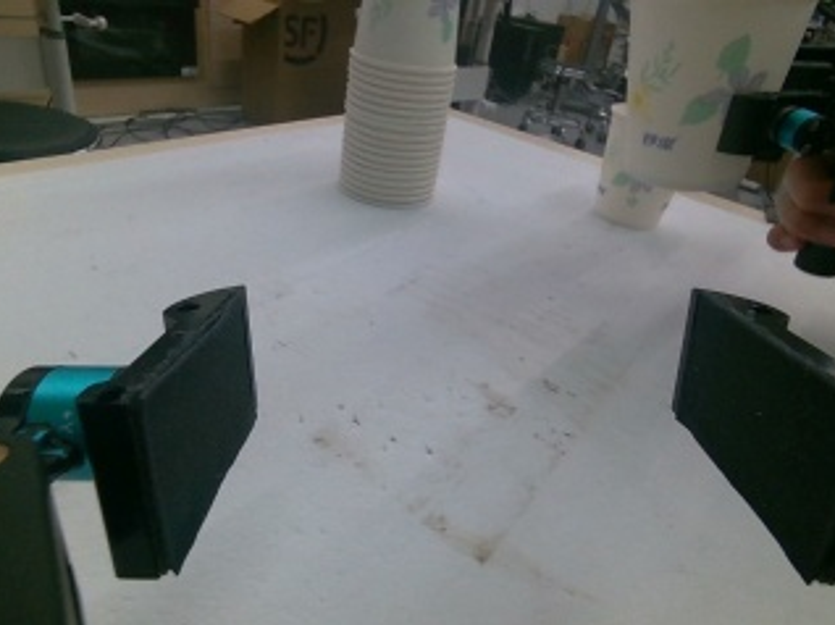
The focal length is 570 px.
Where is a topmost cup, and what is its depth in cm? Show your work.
Location: (405, 27)
Opposite edges: (358, 34), (455, 34)
Size in the image = 455 - 358 = 97 px
Actual size: about 6.1 cm
Depth = focal length * actual size / size in the image = 570 * 6.1 / 97 = 35.8 cm
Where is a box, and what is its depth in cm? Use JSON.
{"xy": [300, 32], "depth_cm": 247.9}
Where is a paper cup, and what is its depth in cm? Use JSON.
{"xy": [715, 45], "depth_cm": 21.6}
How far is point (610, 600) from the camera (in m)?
0.172
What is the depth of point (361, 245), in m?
0.346
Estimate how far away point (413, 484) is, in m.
0.197
